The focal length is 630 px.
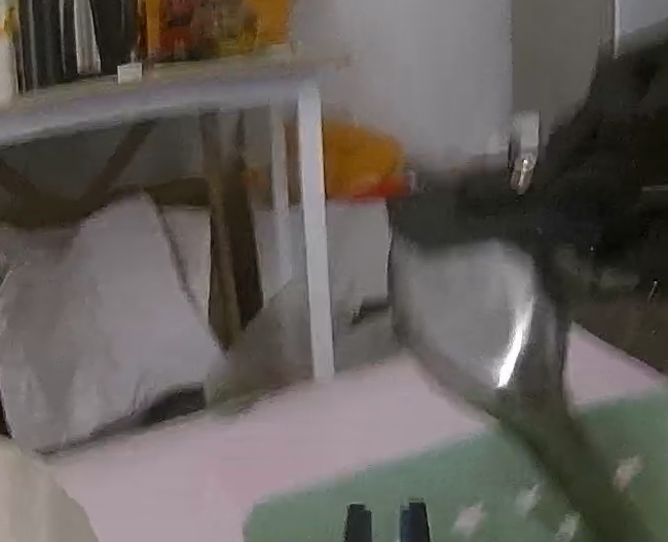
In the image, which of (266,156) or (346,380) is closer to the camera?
(346,380)

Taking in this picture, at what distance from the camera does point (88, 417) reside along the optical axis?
129.8cm

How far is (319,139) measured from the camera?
0.840 meters

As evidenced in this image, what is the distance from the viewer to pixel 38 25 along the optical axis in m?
0.769

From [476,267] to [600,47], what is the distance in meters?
1.797

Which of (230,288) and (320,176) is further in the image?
(230,288)

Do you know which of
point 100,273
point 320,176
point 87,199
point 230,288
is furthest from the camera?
point 87,199

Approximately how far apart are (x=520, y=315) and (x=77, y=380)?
1.318m

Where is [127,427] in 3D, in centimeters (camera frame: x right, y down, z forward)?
(-46.4, 33.5, 132.4)

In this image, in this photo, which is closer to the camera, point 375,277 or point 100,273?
point 100,273

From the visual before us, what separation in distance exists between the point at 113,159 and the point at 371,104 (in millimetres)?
882

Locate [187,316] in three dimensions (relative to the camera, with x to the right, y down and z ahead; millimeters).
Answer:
(-336, 98, 1420)

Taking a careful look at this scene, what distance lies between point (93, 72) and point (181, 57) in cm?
31.4

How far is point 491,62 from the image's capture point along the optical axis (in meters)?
2.151

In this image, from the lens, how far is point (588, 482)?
140 mm

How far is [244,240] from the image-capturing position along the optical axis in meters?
1.627

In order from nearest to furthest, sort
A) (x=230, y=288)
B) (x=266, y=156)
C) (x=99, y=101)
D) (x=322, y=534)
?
(x=322, y=534) → (x=99, y=101) → (x=230, y=288) → (x=266, y=156)

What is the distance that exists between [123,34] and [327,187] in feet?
3.409

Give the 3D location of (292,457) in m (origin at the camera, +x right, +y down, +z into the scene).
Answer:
(-0.027, 0.117, 0.388)

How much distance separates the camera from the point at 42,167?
170.5cm

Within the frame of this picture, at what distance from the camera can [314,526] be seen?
0.141 m

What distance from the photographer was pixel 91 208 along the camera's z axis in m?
1.652

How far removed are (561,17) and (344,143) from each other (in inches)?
31.68
